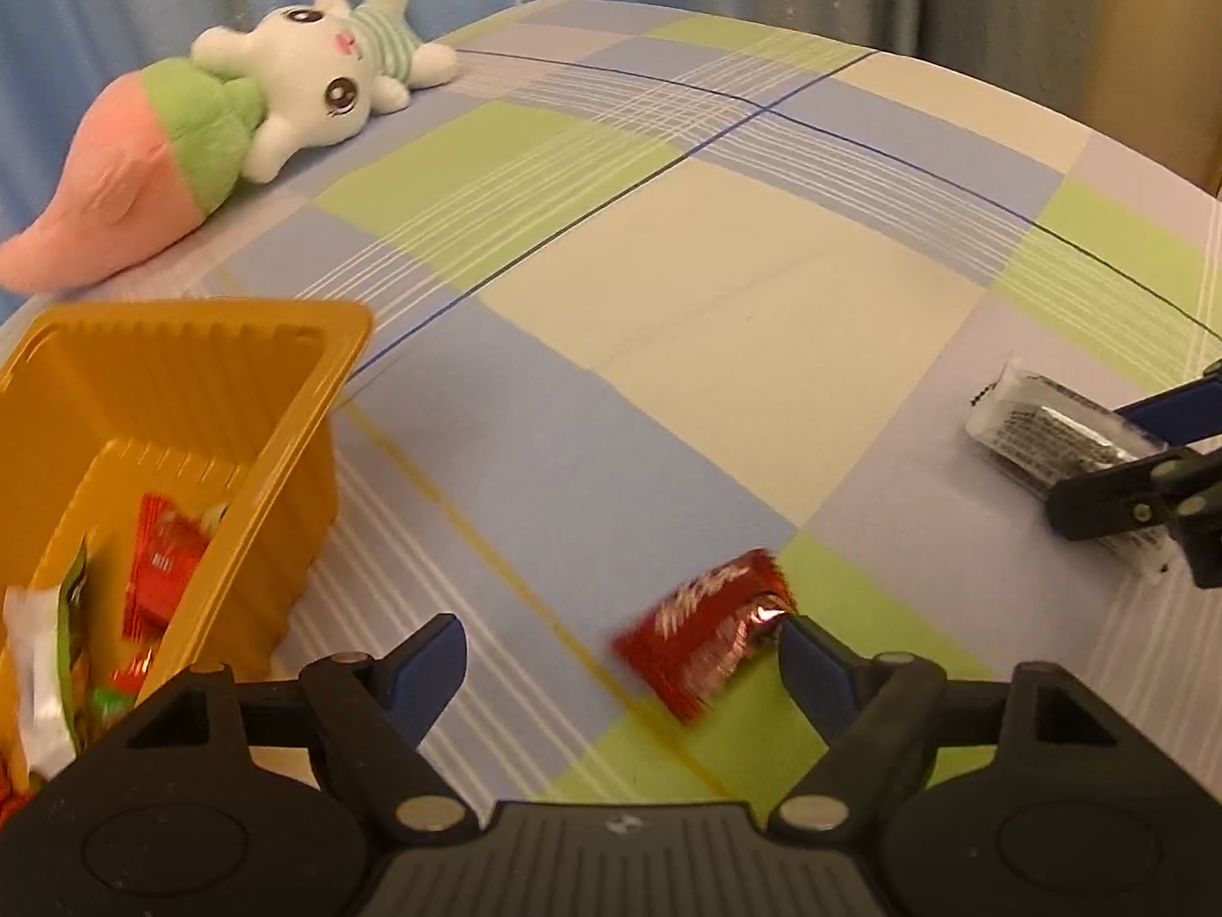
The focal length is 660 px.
**For my lab report, what is the width of the red candy @ (691, 641)?
a: 2.5 cm b: 1.3 cm**
a: 2.5 cm

**Identify whichever of the packet @ (1046, 436) and the orange tray lies farther from the camera.
a: the orange tray b: the packet**
a: the orange tray

**Calculate the distance from the packet @ (1046, 436) to the orange tray @ (203, 403).
a: 10.5 cm b: 29.5 cm c: 17.6 cm**
b: 29.5 cm

